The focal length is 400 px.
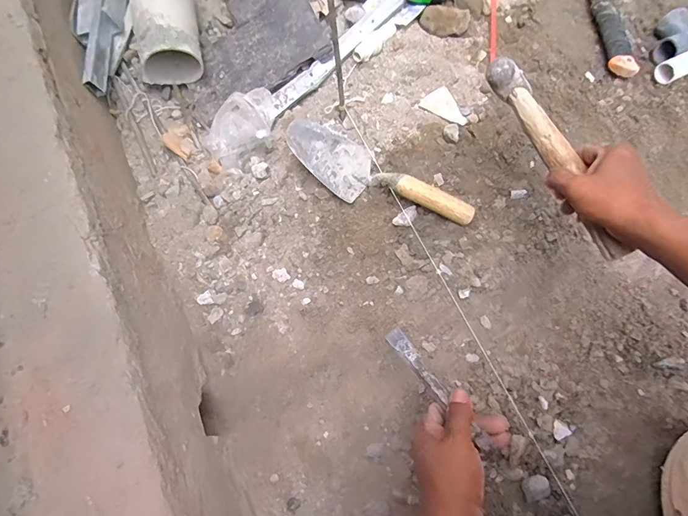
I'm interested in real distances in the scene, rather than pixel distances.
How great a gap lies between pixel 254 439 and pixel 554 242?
1.622 feet

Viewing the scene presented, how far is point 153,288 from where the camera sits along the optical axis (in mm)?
505

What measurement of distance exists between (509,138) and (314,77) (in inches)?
12.52

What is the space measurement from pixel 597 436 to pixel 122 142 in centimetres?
78.1

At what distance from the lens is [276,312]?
567 millimetres

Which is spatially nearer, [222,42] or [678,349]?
[678,349]

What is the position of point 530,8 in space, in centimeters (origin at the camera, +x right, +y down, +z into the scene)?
(31.6, -42.2, 67.5)

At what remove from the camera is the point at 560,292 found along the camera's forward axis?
0.57 meters

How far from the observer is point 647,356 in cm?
49.9

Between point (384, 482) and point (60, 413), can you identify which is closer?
point (60, 413)

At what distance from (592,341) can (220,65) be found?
0.69m

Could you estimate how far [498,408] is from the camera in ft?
1.65

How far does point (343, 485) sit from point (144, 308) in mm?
318

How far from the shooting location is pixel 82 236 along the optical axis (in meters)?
0.42

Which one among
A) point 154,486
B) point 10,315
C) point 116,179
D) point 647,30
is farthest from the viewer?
point 647,30

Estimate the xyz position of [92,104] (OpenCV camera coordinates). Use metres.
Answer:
(-0.366, -0.224, 0.598)

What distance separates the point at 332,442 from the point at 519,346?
0.28 meters

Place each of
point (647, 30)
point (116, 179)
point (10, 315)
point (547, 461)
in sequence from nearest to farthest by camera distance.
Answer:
point (10, 315)
point (547, 461)
point (116, 179)
point (647, 30)

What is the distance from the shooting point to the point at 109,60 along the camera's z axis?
0.66 meters

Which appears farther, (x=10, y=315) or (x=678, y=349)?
(x=678, y=349)

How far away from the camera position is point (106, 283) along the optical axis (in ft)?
1.33

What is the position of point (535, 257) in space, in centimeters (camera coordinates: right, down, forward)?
(27.5, 0.0, 57.1)

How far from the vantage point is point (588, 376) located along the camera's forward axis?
1.670 ft
